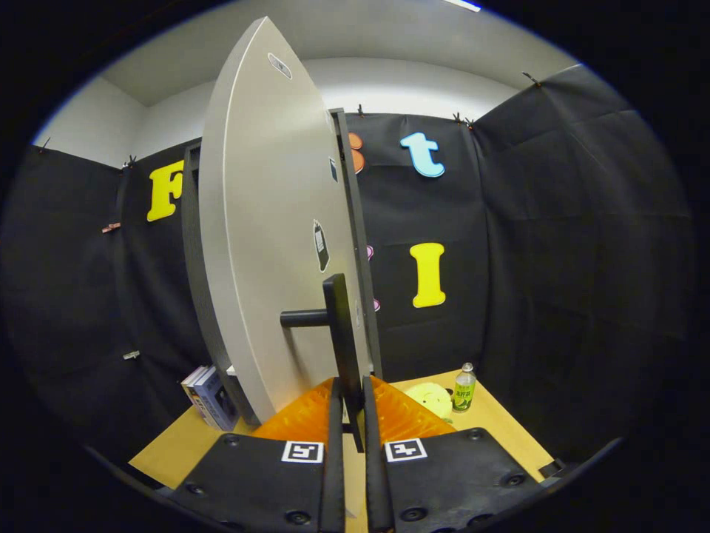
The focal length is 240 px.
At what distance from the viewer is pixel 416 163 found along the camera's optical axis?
3.132ft

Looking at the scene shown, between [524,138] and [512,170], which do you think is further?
[512,170]

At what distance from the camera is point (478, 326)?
1.027 metres

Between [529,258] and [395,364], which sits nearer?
[529,258]

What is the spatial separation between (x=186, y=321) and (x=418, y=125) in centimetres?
145.6

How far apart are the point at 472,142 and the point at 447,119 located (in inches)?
7.70

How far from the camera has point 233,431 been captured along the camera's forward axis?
1.712 feet

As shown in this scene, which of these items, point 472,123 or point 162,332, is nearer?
point 162,332

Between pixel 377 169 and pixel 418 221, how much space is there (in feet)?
0.997

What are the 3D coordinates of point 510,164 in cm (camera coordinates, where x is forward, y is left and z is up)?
(79.0, -66.0, 50.3)

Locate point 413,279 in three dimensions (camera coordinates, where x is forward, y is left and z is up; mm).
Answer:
(986, -244, -60)

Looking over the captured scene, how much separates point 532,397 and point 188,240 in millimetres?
1337

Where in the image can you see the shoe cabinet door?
(271, 221)

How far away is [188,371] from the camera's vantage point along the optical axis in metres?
0.798

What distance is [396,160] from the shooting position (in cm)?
95.3

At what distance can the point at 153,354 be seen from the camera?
757 mm

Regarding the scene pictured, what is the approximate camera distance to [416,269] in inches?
38.77

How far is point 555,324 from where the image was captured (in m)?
0.646
